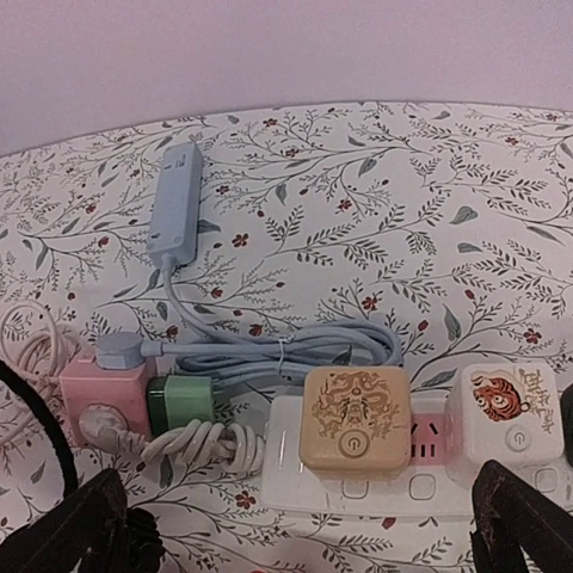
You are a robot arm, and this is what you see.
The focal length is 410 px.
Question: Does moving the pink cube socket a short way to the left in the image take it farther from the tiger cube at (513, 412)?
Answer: yes

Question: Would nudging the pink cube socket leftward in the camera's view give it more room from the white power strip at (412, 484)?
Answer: yes

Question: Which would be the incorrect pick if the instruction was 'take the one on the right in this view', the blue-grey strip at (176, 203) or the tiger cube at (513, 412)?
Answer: the blue-grey strip

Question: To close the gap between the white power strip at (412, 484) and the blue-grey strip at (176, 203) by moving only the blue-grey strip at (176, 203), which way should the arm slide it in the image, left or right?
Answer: right

